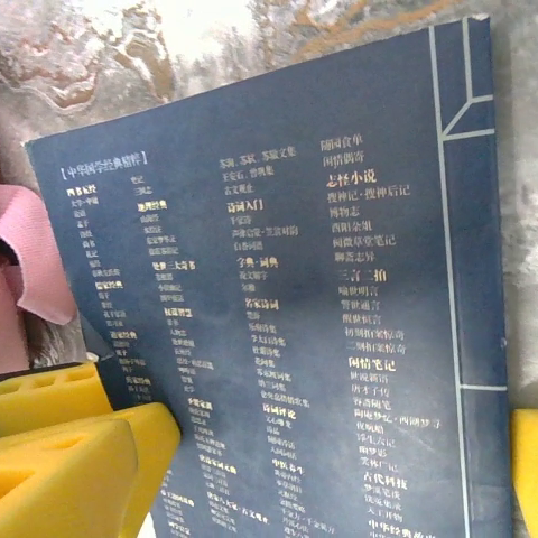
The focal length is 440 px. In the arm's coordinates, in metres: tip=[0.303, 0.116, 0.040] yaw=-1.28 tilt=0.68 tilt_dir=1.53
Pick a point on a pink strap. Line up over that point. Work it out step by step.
Pink strap: pixel (25, 248)
Going straight down, the gripper lands at: (350, 408)
Offset right in the image ≈ -0.148 m
Offset up in the image ≈ 0.026 m
Image right, in the arm's axes = (cos(yaw), sin(yaw)) = (cos(-1.28), sin(-1.28)) = (0.287, -0.958)
Image up, in the arm's axes = (-sin(yaw), cos(yaw)) = (0.958, 0.287)
Move = offset right × image right + offset up × image up = -0.148 × (0.287, -0.958) + 0.026 × (0.958, 0.287) = (-0.018, 0.149) m
New position = tip + move = (0.303, 0.116) + (-0.018, 0.149) = (0.285, 0.265) m
Distance to move = √((-0.018)² + 0.149²) = 0.150 m
Lined up before the move (within 0.02 m)? 0.150 ≥ 0.02, so no
